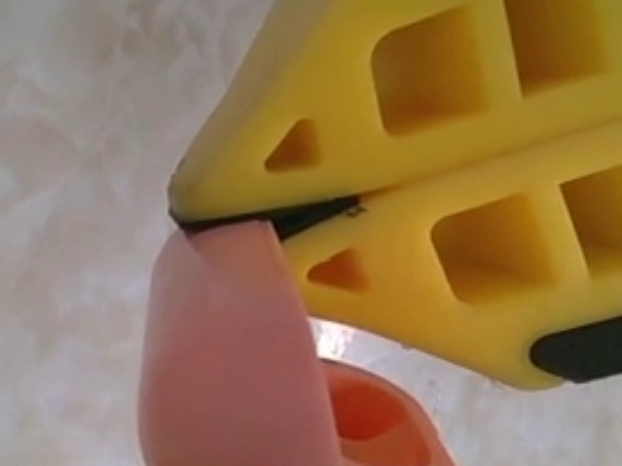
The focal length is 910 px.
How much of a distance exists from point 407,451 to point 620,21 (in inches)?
2.02

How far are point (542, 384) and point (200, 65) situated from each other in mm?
225

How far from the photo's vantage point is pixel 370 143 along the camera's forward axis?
9.1 cm

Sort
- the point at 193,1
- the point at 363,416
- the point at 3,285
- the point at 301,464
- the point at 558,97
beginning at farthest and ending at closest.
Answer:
the point at 193,1
the point at 3,285
the point at 363,416
the point at 558,97
the point at 301,464

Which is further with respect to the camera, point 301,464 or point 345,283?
point 345,283

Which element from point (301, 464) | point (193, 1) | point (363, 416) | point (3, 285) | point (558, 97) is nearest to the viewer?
point (301, 464)

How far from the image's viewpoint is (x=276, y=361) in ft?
0.218

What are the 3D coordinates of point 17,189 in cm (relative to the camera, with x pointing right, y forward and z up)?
(-8.9, 26.5, 1.3)

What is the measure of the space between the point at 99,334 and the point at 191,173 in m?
0.188

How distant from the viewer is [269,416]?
2.53 inches

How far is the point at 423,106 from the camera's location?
0.097 m

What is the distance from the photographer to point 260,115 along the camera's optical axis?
91 mm

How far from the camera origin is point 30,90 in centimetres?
27.1

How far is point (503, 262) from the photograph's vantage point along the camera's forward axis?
0.327 ft

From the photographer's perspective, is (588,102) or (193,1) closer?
(588,102)

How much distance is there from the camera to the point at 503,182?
0.091 metres

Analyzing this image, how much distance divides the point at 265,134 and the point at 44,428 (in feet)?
0.649

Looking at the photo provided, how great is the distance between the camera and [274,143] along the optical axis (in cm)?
9.1

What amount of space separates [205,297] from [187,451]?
15 millimetres

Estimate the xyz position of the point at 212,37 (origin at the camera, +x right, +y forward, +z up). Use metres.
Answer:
(-0.034, 0.305, 0.065)

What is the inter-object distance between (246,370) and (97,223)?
8.64 inches

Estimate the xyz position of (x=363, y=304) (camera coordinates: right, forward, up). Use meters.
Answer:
(0.005, 0.095, -0.007)

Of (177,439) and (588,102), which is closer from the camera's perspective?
(177,439)
